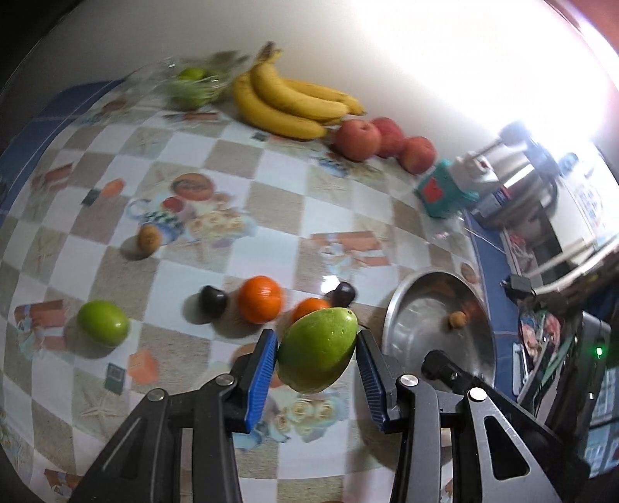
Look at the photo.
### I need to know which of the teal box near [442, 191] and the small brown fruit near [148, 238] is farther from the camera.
the teal box

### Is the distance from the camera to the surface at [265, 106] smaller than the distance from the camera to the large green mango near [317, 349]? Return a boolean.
false

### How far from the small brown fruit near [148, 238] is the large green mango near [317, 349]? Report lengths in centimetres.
17.3 centimetres

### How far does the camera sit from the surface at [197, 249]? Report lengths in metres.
0.206 metres

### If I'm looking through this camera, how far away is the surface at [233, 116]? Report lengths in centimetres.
30.0 centimetres

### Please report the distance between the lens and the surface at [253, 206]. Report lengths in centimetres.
24.7 centimetres

